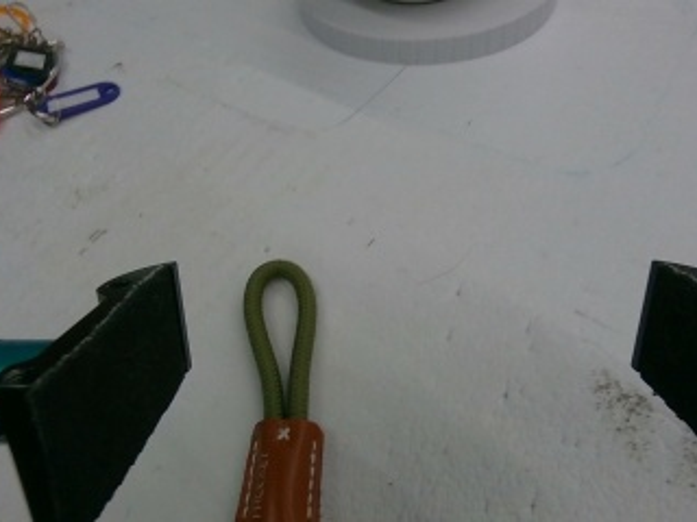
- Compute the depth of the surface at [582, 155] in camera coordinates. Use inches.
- 8.4in
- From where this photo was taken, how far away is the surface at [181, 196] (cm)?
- 22.7cm
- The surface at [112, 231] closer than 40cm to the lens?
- Yep
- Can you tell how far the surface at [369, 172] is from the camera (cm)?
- 22.2cm
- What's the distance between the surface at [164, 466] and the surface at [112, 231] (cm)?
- 11.4cm
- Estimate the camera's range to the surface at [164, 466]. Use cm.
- 15.6cm
